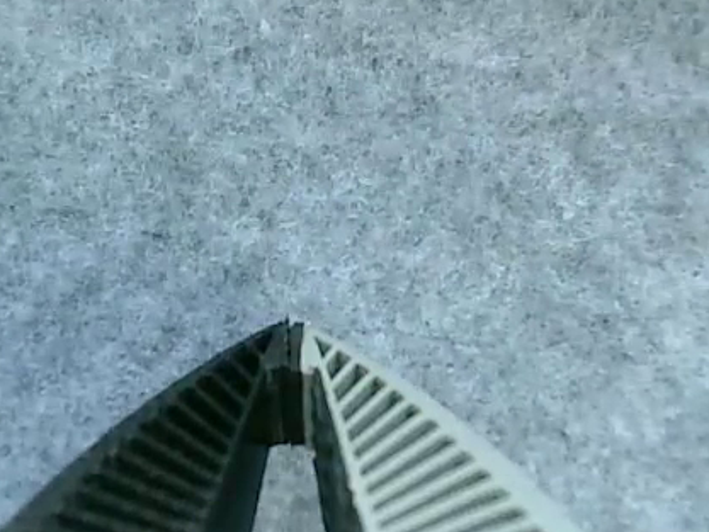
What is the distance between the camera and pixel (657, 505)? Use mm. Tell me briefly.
About 136 mm from the camera.
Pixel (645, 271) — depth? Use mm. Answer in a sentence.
Its depth is about 137 mm.
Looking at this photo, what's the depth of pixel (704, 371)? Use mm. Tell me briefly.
137 mm, roughly.
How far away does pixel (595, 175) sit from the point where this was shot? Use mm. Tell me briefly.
About 138 mm from the camera.
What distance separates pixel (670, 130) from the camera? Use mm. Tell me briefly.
Around 139 mm.
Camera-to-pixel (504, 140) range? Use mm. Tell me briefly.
137 mm or so.
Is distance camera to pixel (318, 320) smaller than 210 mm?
Yes
